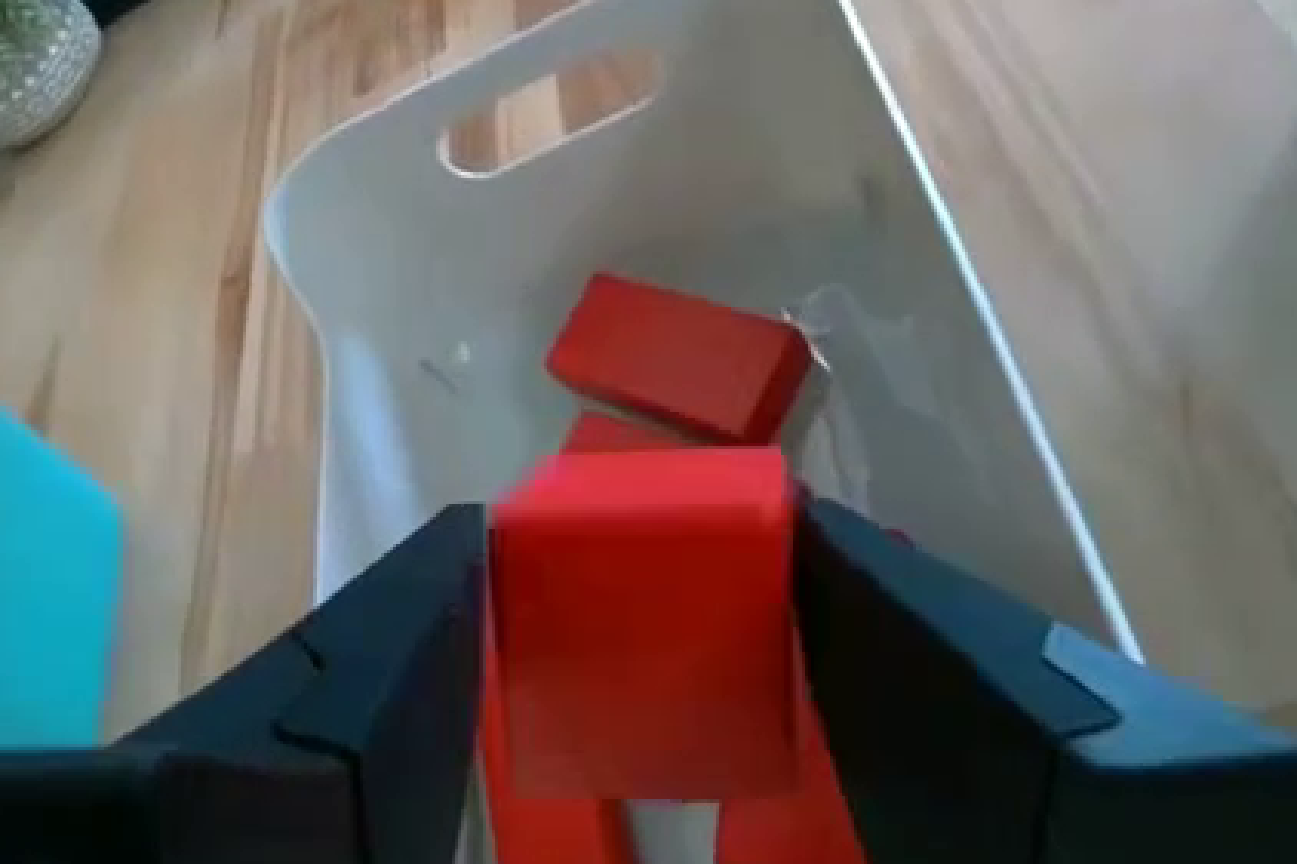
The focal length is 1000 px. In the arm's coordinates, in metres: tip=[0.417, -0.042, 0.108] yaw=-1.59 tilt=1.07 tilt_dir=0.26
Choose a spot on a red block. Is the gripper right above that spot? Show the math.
Red block: at (640, 622)
Going straight down, the gripper lands at: (646, 543)
Gap right in the image ≈ 0.001 m
Gap up in the image ≈ -0.012 m
Image right, in the arm's axes = (cos(yaw), sin(yaw)) = (cos(-1.59), sin(-1.59)) = (-0.019, -1.000)
Image up, in the arm's axes = (-sin(yaw), cos(yaw)) = (1.000, -0.019)
Move = gap right × image right + gap up × image up = 0.001 × (-0.019, -1.000) + (-0.012) × (1.000, -0.019) = (-0.012, -0.001) m
New position = tip + move = (0.417, -0.042) + (-0.012, -0.001) = (0.405, -0.043) m
Distance to move = √((-0.012)² + (-0.001)²) = 0.012 m
Lined up (within 0.02 m)? 0.012 < 0.02, so yes
